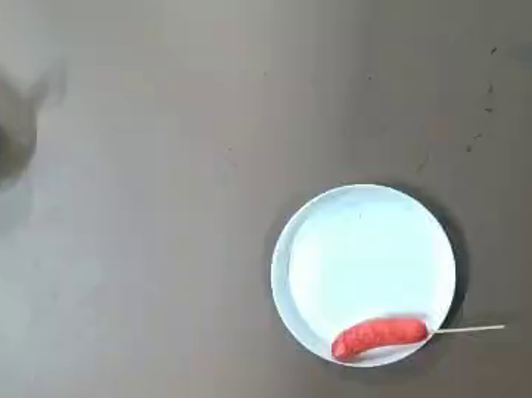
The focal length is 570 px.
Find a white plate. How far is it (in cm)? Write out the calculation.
Position in the image: (363, 252)
Edges: (273, 296), (447, 237)
Size in the image = sqrt((447 - 273)^2 + (296 - 237)^2) = 184 px
Real size: about 18.5 cm
Distance from the camera = focal length * real size / size in the image = 570 * 18.5 / 184 = 57.3 cm
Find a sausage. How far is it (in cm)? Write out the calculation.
Position in the image: (379, 332)
Edges: (331, 346), (423, 323)
Size in the image = sqrt((423 - 331)^2 + (346 - 323)^2) = 95 px
Real size: about 9.4 cm
Distance from the camera = focal length * real size / size in the image = 570 * 9.4 / 95 = 56.4 cm
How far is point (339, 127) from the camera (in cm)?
56.8
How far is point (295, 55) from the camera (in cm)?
55.9
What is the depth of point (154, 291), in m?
0.60
